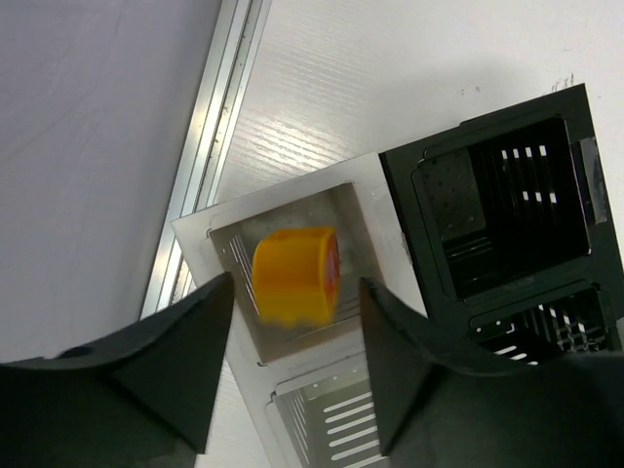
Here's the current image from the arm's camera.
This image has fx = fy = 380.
Direction check: does moving the white container at column 278, row 365 to the black container at column 499, row 195 mean going left or right in the image?
right

In the image, to move the black container at column 499, row 195 to the white container at column 278, row 365, is the direction down or up?
down

